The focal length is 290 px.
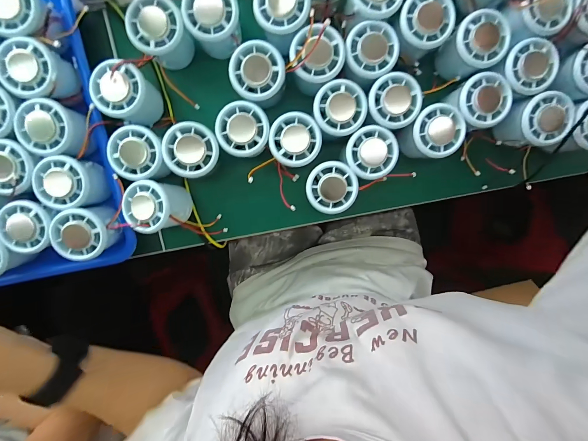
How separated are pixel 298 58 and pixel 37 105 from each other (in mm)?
271

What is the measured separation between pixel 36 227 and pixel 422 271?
0.54 meters

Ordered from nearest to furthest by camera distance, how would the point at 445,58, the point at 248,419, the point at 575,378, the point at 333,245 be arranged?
the point at 575,378, the point at 248,419, the point at 445,58, the point at 333,245

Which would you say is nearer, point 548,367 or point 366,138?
point 548,367

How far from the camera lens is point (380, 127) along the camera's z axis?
318 millimetres

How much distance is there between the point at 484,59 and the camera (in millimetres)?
316

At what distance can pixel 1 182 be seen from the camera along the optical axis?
0.31 metres

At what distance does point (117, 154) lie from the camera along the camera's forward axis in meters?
0.31

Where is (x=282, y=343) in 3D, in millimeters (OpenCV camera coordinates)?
(-12, 134, 317)

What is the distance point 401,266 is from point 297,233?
200 millimetres

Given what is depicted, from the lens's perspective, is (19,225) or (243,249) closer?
(19,225)

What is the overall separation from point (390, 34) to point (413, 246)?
35.1cm

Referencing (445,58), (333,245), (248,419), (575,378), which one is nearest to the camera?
(575,378)

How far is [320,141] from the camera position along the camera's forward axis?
0.32 metres

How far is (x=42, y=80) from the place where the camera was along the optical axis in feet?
0.98

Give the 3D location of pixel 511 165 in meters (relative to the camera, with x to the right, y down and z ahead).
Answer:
(0.270, -0.069, 0.360)

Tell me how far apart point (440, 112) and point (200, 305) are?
0.78 meters

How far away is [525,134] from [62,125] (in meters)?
0.50

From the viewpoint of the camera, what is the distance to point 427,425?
0.19 m

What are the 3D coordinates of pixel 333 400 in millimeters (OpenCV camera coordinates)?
(32, 143, 231)

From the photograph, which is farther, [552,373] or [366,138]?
[366,138]

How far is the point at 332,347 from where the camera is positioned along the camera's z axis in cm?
28.6

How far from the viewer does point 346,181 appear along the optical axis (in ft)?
1.06
